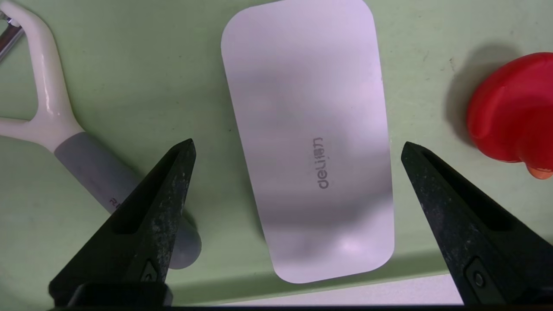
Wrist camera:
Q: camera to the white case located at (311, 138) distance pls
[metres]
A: 0.113 m
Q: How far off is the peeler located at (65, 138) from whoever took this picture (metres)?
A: 0.128 m
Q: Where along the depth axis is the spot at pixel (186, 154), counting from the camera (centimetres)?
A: 11.0 cm
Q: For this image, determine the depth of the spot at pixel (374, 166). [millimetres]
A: 117 mm
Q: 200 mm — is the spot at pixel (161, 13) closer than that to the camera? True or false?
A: true
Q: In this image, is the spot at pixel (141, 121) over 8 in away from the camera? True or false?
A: false
